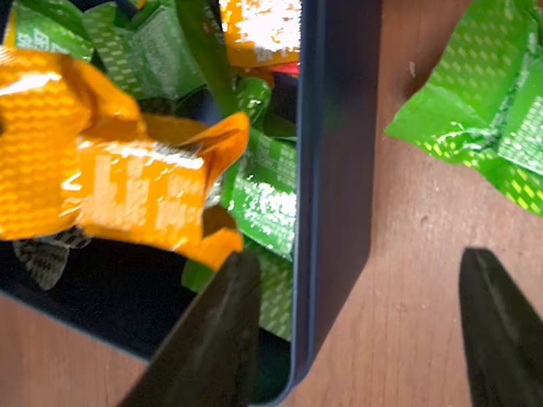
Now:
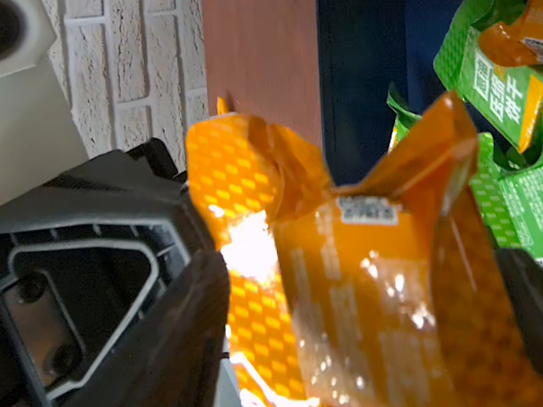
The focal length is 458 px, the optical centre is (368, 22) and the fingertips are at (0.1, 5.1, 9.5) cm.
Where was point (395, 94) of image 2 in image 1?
out of view
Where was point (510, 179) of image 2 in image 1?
[130, 38]
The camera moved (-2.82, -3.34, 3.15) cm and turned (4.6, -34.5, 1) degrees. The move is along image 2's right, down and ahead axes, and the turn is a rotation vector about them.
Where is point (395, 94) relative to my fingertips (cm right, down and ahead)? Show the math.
Match in image 1: out of view, so can't triangulate
Estimated depth ≈ 24.0 cm
Right of the camera ≈ 1.4 cm
Down from the camera ≈ 3.5 cm
Offset = (right, down, depth) - fingertips = (1.4, 3.5, 24.0) - (0.1, 5.1, 9.5) = (1.3, -1.6, 14.5) cm
If I closed now, would that point be between the fingertips? no
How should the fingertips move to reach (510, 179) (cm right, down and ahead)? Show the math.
Match in image 1: (130, 38)
Lens distortion: small, but non-square pixels can throw off triangulation
Estimated depth ≈ 17.2 cm
Right of the camera ≈ 5.3 cm
Down from the camera ≈ 5.5 cm
Offset = (right, down, depth) - fingertips = (5.3, 5.5, 17.2) - (0.1, 5.1, 9.5) = (5.2, 0.4, 7.7) cm
If I closed now, would that point be between the fingertips? no
